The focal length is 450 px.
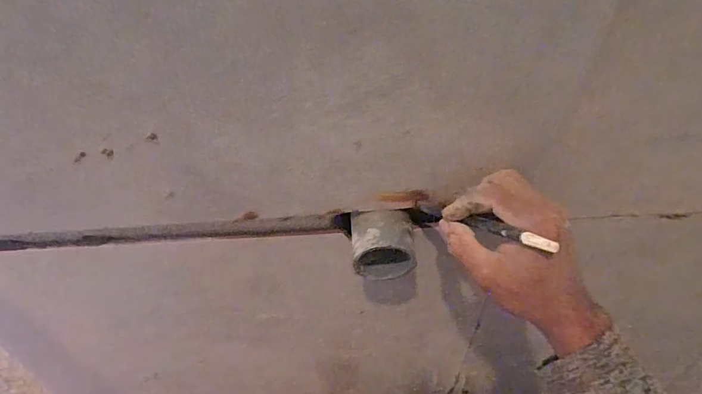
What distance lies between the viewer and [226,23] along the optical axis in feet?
0.849

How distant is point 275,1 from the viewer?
250mm

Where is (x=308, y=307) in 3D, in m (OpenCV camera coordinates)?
(-0.050, 0.130, 0.522)

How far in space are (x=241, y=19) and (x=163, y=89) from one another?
0.075 m

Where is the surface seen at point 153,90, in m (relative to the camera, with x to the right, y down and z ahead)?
(-0.128, -0.070, 0.290)

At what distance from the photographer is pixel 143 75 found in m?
0.283

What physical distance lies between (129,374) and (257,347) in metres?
0.210

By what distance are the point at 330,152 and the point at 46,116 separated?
0.639 feet

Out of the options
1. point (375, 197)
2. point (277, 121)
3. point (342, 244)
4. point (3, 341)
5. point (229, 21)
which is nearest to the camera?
point (229, 21)

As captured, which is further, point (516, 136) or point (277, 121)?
point (516, 136)

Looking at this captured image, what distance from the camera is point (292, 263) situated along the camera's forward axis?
1.516ft

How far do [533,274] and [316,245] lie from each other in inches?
8.10

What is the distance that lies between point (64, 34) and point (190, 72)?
0.239ft

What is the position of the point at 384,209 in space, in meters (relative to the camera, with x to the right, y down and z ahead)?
(0.030, 0.011, 0.396)

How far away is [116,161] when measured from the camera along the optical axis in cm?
33.6

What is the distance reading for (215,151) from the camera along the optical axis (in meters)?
0.331

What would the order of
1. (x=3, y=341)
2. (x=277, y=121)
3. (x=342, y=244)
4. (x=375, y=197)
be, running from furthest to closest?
(x=3, y=341)
(x=342, y=244)
(x=375, y=197)
(x=277, y=121)

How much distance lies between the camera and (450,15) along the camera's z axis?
0.889 ft

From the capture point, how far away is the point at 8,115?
0.299 meters

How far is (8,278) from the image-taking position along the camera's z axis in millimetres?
462

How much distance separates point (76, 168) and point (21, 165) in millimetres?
40

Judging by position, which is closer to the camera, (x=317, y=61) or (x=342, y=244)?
(x=317, y=61)

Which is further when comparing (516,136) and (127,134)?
(516,136)
